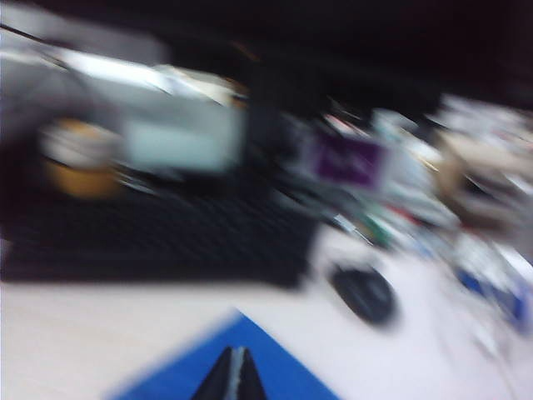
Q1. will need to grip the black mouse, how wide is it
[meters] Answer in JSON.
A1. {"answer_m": 0.078}

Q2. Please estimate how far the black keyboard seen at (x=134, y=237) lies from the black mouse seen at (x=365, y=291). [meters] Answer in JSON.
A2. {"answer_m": 0.289}

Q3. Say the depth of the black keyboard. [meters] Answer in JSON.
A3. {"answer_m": 0.465}

